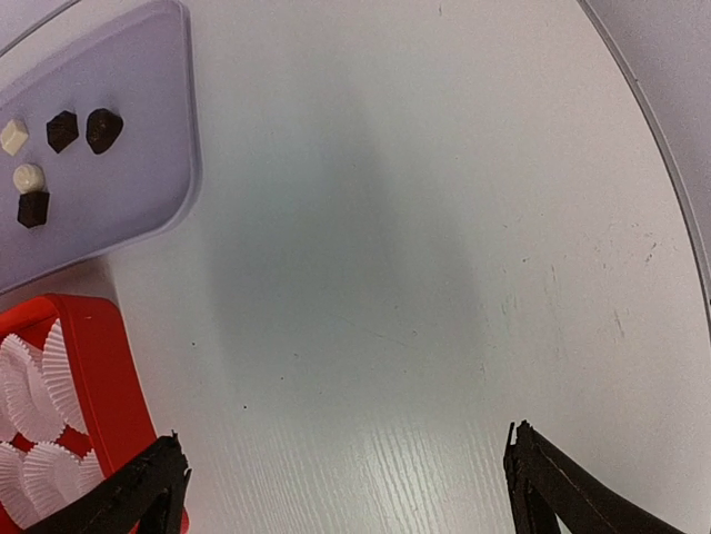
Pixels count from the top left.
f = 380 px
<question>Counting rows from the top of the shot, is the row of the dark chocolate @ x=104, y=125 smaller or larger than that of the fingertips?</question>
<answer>The row number is smaller for the dark chocolate @ x=104, y=125.</answer>
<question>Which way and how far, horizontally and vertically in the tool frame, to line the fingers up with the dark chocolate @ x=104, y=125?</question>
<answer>Move the gripper 17.8 cm to the left and 8.0 cm up.</answer>
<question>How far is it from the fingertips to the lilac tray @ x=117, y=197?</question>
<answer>24.2 cm, roughly.</answer>
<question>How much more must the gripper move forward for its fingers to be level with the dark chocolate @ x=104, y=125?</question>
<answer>Roughly 19.8 cm ahead of the tips.</answer>
